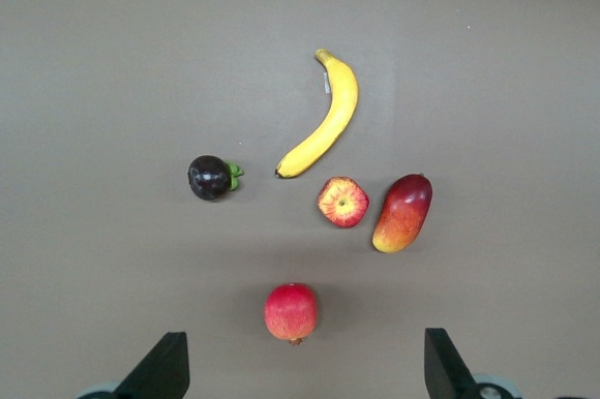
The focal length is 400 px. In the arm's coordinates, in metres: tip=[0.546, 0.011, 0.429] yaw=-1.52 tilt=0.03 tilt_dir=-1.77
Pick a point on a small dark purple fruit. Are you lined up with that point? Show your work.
Small dark purple fruit: at (212, 175)
Where the gripper would land: (319, 206)
Error right in the image ≈ -0.144 m
Error up in the image ≈ 0.046 m
Image right, in the arm's axes = (cos(yaw), sin(yaw)) = (cos(-1.52), sin(-1.52)) = (0.051, -0.999)
Image up, in the arm's axes = (-sin(yaw), cos(yaw)) = (0.999, 0.051)
Move = error right * image right + error up * image up = -0.144 * (0.051, -0.999) + 0.046 * (0.999, 0.051) = (0.039, 0.146) m
Target = tip + move = (0.546, 0.011) + (0.039, 0.146) = (0.585, 0.157) m
Length of the move = sqrt(0.039^2 + 0.146^2) = 0.151 m
Lined up (within 0.02 m)? 0.151 >= 0.02, so no
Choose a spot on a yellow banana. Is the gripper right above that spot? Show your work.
Yellow banana: at (311, 149)
Where the gripper would land: (319, 206)
Error right in the image ≈ -0.009 m
Error up in the image ≈ 0.078 m
Image right, in the arm's axes = (cos(yaw), sin(yaw)) = (cos(-1.52), sin(-1.52)) = (0.051, -0.999)
Image up, in the arm's axes = (-sin(yaw), cos(yaw)) = (0.999, 0.051)
Move = error right * image right + error up * image up = -0.009 * (0.051, -0.999) + 0.078 * (0.999, 0.051) = (0.077, 0.013) m
Target = tip + move = (0.546, 0.011) + (0.077, 0.013) = (0.623, 0.024) m
Length of the move = sqrt(0.077^2 + 0.013^2) = 0.078 m
Lined up (within 0.02 m)? 0.078 >= 0.02, so no
